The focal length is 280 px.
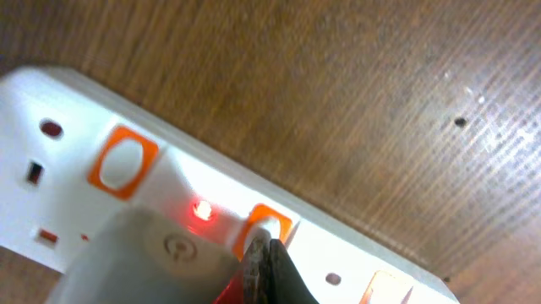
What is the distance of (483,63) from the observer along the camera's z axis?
0.105 metres

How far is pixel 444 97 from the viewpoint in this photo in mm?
109

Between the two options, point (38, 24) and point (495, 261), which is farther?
point (495, 261)

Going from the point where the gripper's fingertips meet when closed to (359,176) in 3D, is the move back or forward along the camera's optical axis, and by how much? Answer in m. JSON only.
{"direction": "forward", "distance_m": 0.025}

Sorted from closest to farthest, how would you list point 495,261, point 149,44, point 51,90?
point 51,90, point 149,44, point 495,261

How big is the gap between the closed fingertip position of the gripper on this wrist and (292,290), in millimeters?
36

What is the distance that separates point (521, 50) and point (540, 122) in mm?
31

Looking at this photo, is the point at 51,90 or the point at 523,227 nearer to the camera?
the point at 51,90

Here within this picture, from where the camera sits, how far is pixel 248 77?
0.109 metres

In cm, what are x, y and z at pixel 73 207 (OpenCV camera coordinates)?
(-6.7, 1.9, 9.4)

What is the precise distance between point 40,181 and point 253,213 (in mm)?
73

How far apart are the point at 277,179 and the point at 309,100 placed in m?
0.036

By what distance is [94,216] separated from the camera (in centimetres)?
9.5

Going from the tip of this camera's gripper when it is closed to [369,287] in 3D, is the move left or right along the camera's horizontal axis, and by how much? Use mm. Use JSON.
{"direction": "right", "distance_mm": 40}

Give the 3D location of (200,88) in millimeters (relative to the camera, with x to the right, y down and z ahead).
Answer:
(-27, -25, 110)

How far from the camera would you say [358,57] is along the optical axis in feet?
0.347

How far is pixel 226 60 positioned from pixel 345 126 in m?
0.055

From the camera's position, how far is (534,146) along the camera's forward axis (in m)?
0.114

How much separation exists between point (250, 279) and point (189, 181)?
4.3 cm

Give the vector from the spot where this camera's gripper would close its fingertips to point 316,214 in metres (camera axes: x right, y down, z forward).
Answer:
(0.020, -0.009, 0.018)

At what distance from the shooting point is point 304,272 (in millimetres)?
102

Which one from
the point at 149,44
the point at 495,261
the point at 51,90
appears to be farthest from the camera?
the point at 495,261

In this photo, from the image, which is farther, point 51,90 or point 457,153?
point 457,153

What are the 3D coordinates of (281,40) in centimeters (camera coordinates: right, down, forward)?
(0.5, -4.3, 10.5)

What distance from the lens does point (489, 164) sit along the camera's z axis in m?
0.117

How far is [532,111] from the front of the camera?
0.110 m
